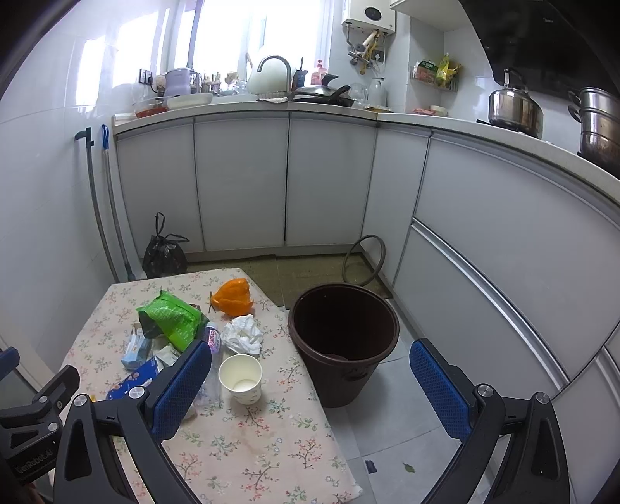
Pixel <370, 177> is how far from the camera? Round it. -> 107 centimeters
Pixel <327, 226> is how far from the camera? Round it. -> 118 centimeters
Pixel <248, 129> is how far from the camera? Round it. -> 83 centimeters
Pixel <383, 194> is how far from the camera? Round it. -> 97 centimeters
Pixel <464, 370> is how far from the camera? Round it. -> 55 centimeters
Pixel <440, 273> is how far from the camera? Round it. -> 67 centimeters
